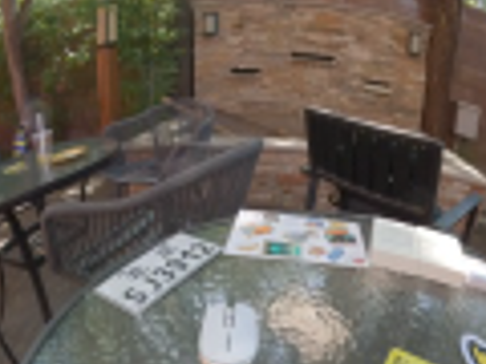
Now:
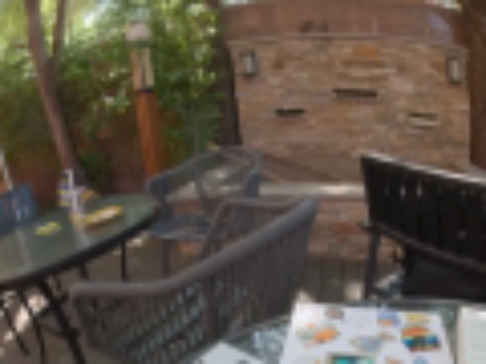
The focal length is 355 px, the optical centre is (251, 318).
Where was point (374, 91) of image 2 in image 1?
[331, 56]
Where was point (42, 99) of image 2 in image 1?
[6, 53]
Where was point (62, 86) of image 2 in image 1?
[26, 41]
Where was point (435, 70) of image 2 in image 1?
[395, 42]
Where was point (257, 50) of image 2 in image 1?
[220, 11]
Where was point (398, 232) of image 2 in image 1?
[335, 176]
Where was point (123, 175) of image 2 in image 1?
[77, 128]
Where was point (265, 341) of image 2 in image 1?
[215, 232]
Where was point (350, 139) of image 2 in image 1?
[301, 99]
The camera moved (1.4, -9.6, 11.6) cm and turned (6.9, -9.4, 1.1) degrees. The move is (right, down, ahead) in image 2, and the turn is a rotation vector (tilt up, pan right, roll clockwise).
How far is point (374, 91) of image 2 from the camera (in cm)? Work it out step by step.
Match in image 1: (331, 56)
Lens distortion: too large to triangulate
Depth by eye ≈ 297.9 cm
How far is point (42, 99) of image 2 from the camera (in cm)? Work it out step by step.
Match in image 1: (6, 53)
Lens distortion: too large to triangulate
Depth by eye ≈ 290.0 cm
